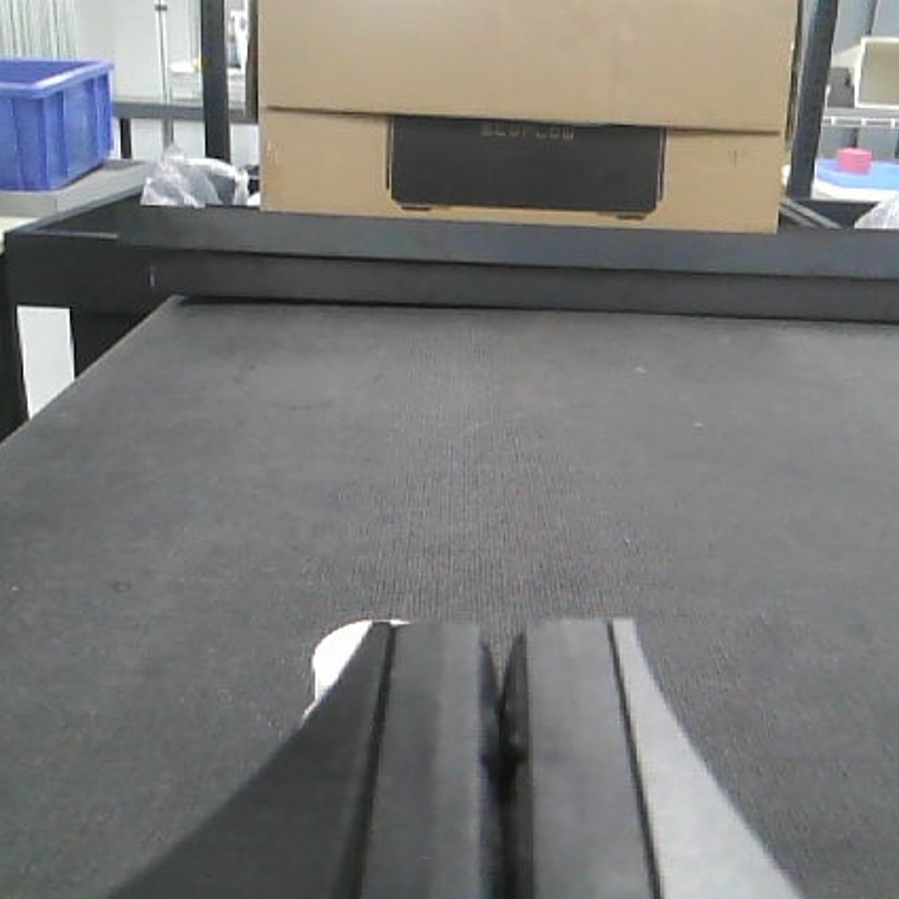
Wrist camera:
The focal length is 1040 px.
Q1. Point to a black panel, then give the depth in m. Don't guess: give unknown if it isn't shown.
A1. [523, 159], 0.977 m

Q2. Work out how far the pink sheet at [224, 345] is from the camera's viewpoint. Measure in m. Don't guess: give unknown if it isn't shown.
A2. unknown

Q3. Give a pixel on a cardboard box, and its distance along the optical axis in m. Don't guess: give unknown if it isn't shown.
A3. [523, 92], 0.959 m

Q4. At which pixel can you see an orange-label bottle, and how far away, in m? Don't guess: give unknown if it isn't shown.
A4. unknown

